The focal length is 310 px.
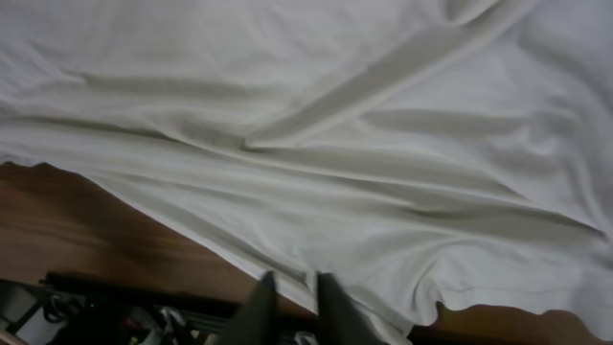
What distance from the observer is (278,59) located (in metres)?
0.194

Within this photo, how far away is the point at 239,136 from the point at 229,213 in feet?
0.300

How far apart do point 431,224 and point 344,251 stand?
0.082 m

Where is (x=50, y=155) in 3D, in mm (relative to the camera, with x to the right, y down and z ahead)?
(-260, -16, 316)

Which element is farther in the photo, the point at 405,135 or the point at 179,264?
the point at 179,264

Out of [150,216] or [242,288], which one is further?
[242,288]

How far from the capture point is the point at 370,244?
0.886ft

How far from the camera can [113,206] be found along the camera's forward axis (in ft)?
1.143

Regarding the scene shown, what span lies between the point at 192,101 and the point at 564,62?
226 millimetres

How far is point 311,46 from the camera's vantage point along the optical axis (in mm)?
184

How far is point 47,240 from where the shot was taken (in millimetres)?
453

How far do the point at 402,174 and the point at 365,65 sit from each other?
81 millimetres

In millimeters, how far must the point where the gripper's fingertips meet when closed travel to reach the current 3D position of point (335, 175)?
142

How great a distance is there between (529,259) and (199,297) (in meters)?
0.388

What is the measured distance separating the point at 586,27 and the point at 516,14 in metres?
0.031

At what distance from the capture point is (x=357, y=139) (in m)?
0.212

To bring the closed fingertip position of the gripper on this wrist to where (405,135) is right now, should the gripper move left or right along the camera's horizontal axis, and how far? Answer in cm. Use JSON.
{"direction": "right", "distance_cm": 6.6}

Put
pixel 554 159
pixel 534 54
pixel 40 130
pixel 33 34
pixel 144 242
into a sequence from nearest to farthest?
pixel 534 54, pixel 554 159, pixel 33 34, pixel 40 130, pixel 144 242

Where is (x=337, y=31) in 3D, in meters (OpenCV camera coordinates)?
(0.019, -0.079, 0.175)

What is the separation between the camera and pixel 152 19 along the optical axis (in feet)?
0.657

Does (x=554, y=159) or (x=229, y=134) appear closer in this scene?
(x=554, y=159)

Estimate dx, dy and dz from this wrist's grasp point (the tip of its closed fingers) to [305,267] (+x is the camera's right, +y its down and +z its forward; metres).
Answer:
(0.002, 0.063, 0.222)

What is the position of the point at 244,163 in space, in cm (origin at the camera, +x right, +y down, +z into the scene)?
(-4.7, -0.7, 24.8)

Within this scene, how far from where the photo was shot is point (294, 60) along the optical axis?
0.192 metres

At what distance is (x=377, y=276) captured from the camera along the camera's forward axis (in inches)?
11.49

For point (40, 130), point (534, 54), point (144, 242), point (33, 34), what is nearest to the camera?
point (534, 54)

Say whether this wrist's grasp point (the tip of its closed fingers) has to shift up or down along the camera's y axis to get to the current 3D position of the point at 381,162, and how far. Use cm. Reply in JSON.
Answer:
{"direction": "up", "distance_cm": 4.1}
